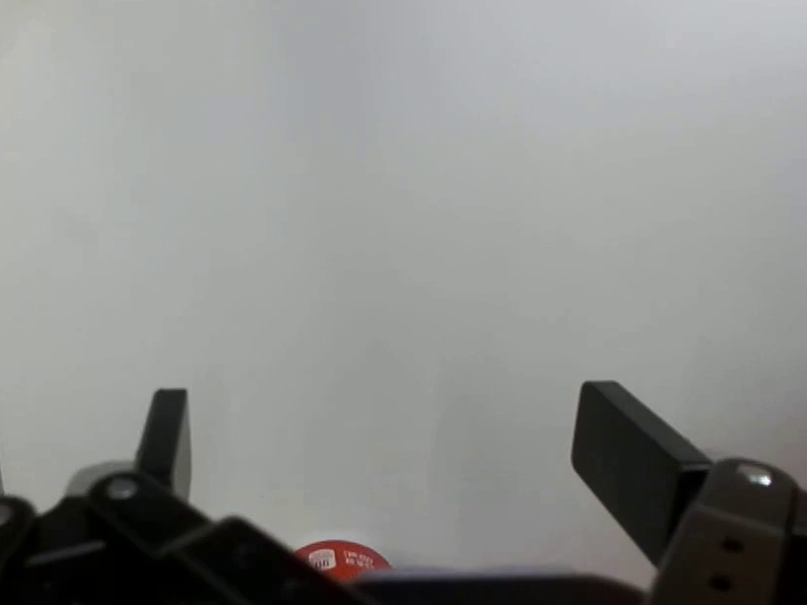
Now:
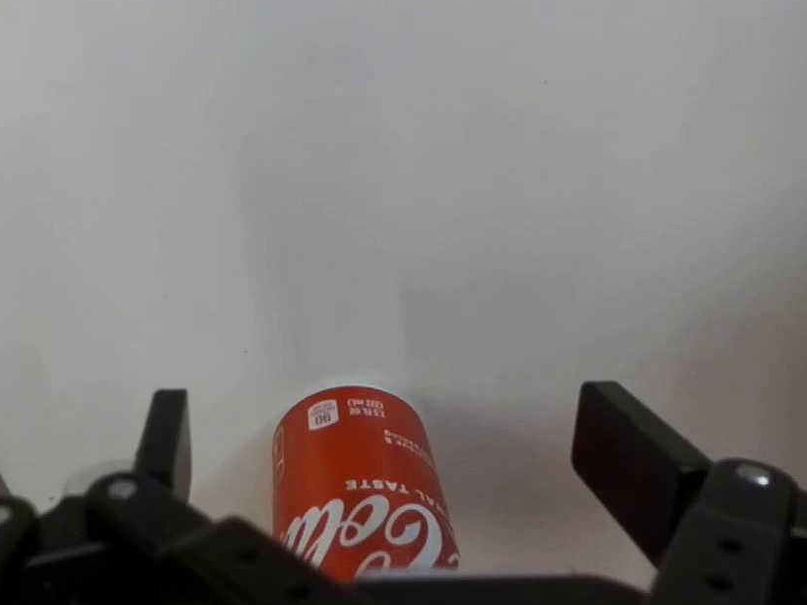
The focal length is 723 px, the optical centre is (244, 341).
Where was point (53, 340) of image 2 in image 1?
[101, 456]
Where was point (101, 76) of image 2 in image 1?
[201, 258]
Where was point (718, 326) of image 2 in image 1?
hidden
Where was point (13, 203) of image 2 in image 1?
[104, 338]
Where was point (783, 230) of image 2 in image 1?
hidden
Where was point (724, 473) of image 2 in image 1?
on the gripper
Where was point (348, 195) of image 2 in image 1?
[365, 377]
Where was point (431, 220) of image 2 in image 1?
[425, 407]
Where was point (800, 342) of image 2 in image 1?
hidden
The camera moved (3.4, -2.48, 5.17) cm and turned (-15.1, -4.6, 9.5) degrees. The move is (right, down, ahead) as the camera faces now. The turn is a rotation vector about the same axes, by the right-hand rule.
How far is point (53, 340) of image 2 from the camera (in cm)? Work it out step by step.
Match in image 1: (101, 456)
Lens distortion: small
Corrected for the turn = (101, 456) rotated by (15.1, 4.6, -9.5) degrees = (166, 282)
Disparity in x = 166 - 53 = 113 px
Pixels from centre = 166 - 244 = -78 px
Depth = (focal length * move right - pixels from centre * move ahead) / disparity = (723 * 3.4 - (-78) * 5.17) / 113 = (2458.2 - (-403.26)) / 113 = 2861.46 / 113 = 25.3 cm
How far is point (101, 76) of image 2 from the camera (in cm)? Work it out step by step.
Match in image 1: (201, 258)
Lens distortion: small
Corrected for the turn = (201, 258) rotated by (15.1, 4.6, -9.5) degrees = (228, 59)
Disparity in x = 228 - 101 = 127 px
Pixels from centre = 228 - 244 = -16 px
Depth = (focal length * move right - pixels from centre * move ahead) / disparity = (723 * 3.4 - (-16) * 5.17) / 127 = (2458.2 - (-82.72)) / 127 = 2540.92 / 127 = 20.0 cm
